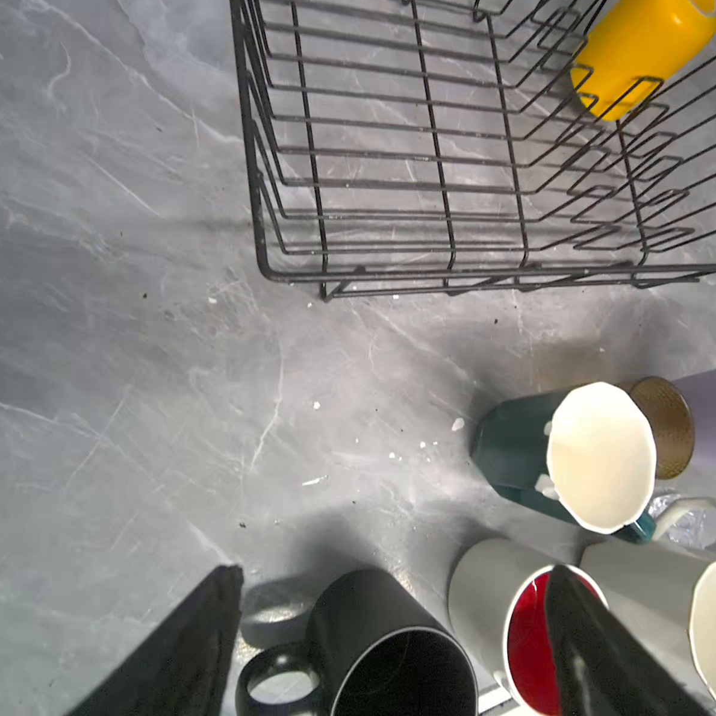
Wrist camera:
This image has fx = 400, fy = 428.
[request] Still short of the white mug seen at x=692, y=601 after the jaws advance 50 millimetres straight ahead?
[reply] yes
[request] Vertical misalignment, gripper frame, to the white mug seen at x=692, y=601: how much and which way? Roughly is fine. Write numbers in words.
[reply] down: one hundred fifty-two millimetres
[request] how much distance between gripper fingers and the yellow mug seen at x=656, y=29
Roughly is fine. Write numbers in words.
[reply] four hundred fifty millimetres
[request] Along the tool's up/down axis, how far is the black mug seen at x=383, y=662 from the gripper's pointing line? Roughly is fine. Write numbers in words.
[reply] down: two hundred twenty millimetres
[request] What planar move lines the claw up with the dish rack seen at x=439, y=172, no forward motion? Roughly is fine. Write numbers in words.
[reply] right: forty-six millimetres; up: sixty-five millimetres
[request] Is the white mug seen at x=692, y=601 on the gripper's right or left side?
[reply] right
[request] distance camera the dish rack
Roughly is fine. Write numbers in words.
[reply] three hundred sixty-nine millimetres
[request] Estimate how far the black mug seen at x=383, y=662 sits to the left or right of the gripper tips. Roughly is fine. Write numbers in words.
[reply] left: five millimetres
